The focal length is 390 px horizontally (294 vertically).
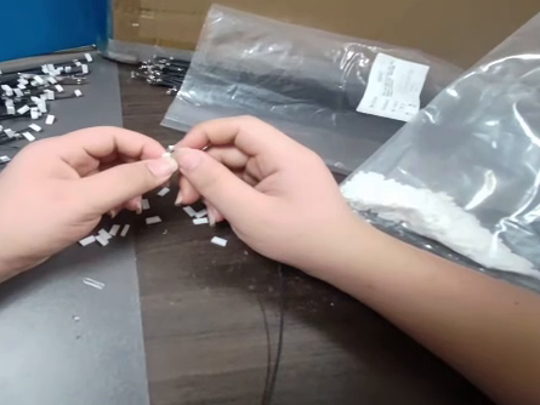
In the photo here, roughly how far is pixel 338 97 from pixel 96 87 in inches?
8.86

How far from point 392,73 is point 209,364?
0.336 metres

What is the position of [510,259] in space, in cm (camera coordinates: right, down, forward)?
(16.3, 5.2, 32.5)

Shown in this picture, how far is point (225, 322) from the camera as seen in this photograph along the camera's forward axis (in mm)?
245

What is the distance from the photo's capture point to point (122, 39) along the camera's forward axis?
338 millimetres

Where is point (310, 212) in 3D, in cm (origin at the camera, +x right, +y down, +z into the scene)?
(2.0, 0.6, 21.8)

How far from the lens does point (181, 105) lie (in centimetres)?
33.3

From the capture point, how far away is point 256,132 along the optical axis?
214mm

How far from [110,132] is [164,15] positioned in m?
0.202

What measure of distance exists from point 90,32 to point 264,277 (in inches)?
13.44

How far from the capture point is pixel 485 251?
1.059ft

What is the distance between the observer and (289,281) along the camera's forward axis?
0.904 feet

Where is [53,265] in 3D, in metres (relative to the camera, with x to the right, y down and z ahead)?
(-0.141, 0.056, 0.231)

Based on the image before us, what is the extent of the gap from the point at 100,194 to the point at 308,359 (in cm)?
18.2

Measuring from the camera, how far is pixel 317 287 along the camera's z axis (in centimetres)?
28.0

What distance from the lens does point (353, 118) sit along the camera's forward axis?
36.4 centimetres

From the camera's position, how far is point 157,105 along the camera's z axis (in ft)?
1.135

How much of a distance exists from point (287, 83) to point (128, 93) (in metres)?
0.150

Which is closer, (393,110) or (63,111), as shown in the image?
(63,111)

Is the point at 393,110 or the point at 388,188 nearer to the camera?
the point at 388,188
